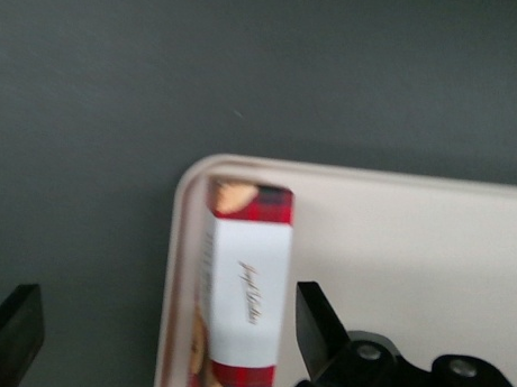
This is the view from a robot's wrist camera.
To reach the box near 246,302, how far do I go left or right, up or down, forward or back? Answer in metres. Answer: right: 0.038 m, then down: 0.040 m, then forward: 0.058 m
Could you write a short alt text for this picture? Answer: A slim package with plaid ends lies in the corner of a pale tray, with black gripper parts showing at the edges of the view.
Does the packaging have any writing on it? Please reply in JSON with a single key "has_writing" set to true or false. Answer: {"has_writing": true}
How far does the tray near 419,240 sit from the gripper fingertips? Answer in metres. Answer: 0.209 m
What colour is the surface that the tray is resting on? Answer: The surface under the tray is dark grey.
